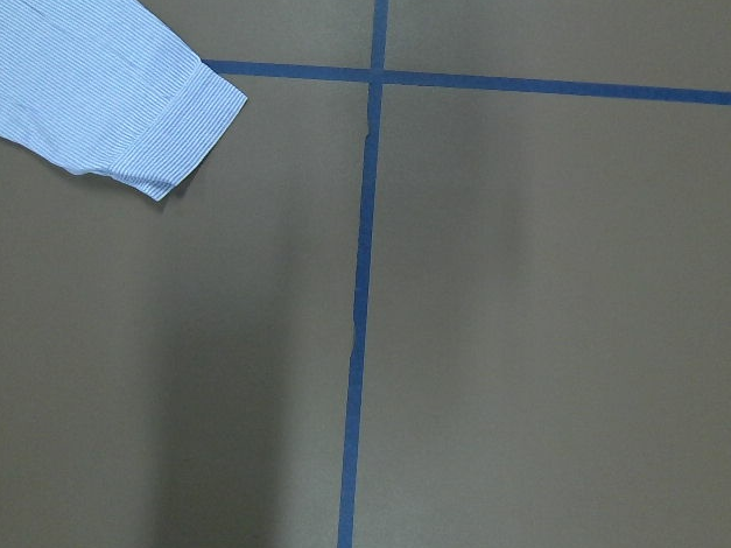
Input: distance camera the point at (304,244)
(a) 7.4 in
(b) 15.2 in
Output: b
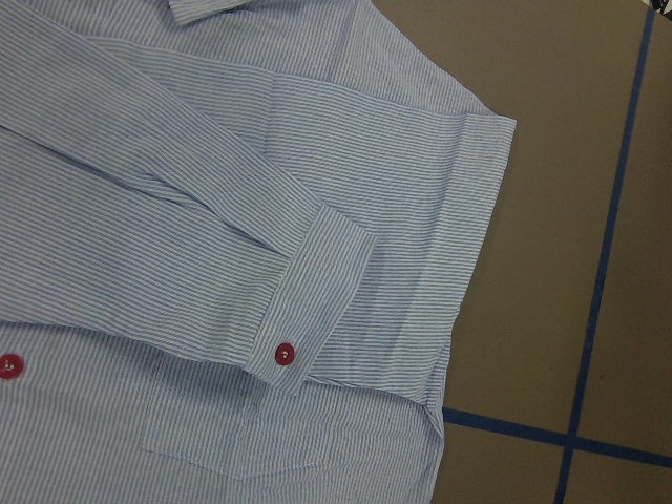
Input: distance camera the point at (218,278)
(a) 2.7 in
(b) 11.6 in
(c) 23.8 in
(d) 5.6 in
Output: b
